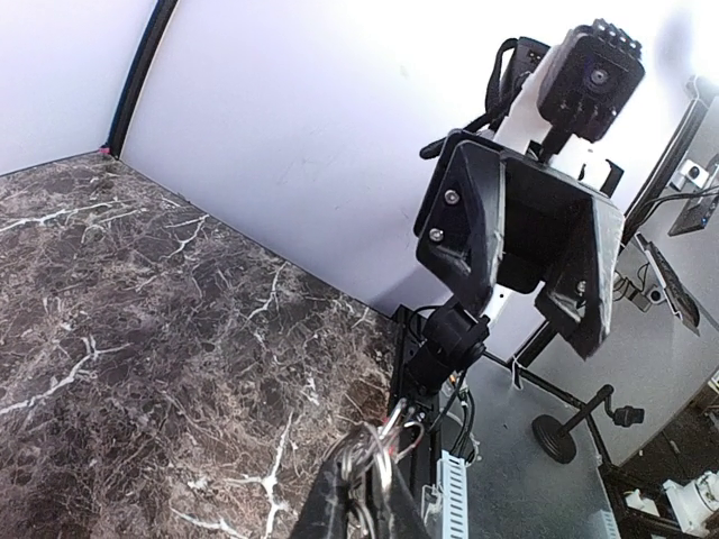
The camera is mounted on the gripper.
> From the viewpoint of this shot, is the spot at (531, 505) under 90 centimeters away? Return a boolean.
True
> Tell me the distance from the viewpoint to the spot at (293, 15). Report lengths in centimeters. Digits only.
58.9
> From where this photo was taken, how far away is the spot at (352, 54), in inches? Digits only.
23.7
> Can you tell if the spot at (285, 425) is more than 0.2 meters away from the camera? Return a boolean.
True
